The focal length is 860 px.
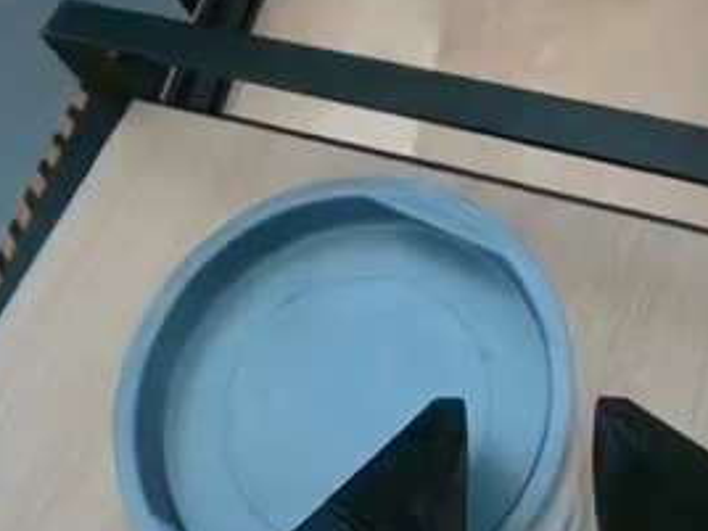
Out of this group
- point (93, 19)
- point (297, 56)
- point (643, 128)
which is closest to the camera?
point (643, 128)

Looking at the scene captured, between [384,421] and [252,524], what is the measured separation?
0.92 inches

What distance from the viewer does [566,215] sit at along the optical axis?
7.23 inches

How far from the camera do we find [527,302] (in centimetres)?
11.9

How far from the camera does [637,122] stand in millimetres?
150

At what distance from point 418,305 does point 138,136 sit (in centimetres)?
12.7

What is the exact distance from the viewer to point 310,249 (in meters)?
0.136

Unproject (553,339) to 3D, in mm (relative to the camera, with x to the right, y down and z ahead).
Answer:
(27, 10, 114)

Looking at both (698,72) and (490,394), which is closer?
(490,394)

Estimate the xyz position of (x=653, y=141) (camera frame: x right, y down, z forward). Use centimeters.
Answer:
(5.3, -2.2, 14.8)

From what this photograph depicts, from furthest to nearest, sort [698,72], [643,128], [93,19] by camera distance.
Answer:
1. [698,72]
2. [93,19]
3. [643,128]

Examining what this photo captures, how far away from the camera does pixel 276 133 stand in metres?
0.220

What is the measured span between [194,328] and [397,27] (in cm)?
31.5

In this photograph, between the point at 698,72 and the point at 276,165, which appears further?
the point at 698,72

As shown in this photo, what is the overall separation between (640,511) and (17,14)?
76.89 inches

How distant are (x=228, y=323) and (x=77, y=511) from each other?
7.0 cm

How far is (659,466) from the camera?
8.0 centimetres

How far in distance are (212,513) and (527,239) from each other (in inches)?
3.63

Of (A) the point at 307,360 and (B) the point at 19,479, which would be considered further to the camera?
(B) the point at 19,479

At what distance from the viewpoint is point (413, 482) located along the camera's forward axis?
7.9 cm

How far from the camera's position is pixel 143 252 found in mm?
207

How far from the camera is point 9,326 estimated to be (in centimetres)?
20.7

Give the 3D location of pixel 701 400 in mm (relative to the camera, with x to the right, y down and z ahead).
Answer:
(66, 26, 156)
